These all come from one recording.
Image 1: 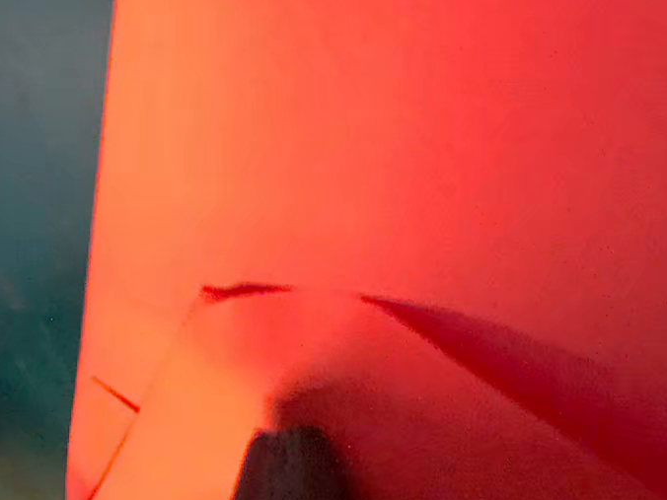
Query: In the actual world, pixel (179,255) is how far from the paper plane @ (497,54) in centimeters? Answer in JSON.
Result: {"answer_cm": 5.7}
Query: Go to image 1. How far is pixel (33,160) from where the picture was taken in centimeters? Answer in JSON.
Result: {"answer_cm": 11.5}
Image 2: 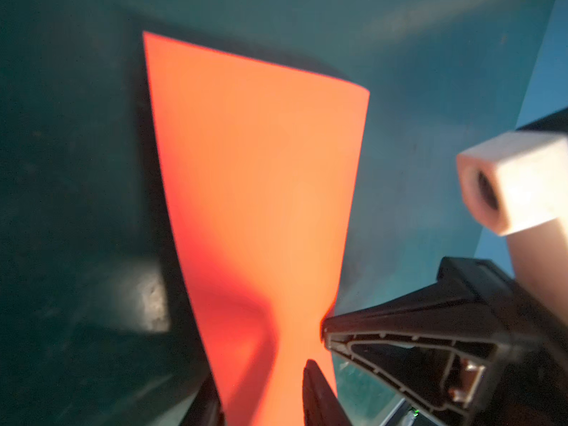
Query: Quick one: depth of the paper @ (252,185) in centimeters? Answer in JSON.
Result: {"answer_cm": 8.1}
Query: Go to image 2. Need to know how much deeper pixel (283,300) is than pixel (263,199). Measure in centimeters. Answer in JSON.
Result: {"answer_cm": 2.0}
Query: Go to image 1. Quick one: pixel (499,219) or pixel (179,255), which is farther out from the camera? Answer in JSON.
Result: {"answer": "pixel (179,255)"}
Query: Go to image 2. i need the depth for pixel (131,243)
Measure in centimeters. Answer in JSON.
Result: {"answer_cm": 6.4}
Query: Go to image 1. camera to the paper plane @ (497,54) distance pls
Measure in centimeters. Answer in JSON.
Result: {"answer_cm": 5.8}
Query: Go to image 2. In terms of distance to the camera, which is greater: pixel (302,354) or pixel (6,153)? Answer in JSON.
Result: {"answer": "pixel (302,354)"}
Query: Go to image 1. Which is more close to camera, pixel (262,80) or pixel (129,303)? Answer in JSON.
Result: {"answer": "pixel (262,80)"}
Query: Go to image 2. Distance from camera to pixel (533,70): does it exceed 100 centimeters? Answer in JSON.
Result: {"answer": false}
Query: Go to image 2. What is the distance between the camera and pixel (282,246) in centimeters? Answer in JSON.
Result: {"answer_cm": 9.9}
